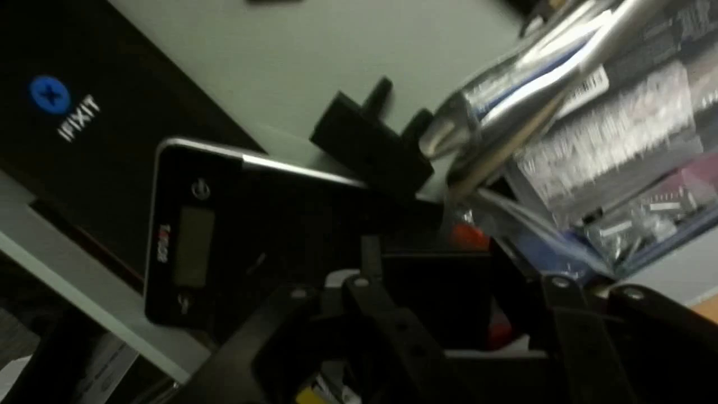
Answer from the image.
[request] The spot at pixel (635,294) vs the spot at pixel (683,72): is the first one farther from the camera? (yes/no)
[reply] No.
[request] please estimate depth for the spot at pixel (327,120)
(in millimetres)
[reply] 229 millimeters.
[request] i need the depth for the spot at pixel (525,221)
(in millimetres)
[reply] 266 millimeters.
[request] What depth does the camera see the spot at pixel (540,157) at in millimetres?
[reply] 260 millimeters.
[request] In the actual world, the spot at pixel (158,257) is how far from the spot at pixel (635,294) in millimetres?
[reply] 274 millimeters.
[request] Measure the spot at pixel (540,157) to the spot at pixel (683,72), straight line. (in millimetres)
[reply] 87 millimeters.
